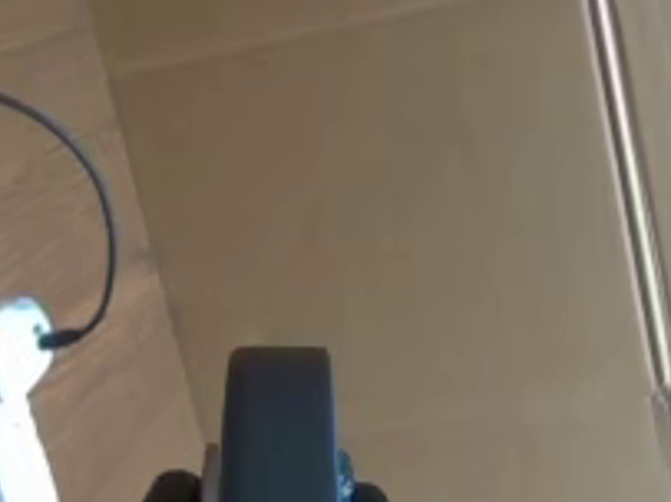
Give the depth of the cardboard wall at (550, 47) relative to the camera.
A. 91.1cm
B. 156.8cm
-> A.
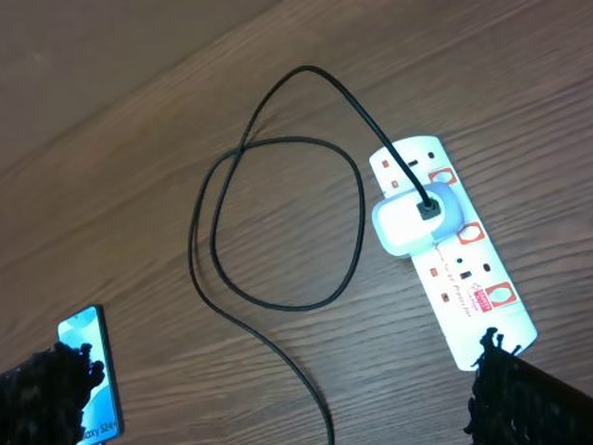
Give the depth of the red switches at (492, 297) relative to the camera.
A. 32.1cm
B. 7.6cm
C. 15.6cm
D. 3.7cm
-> A.
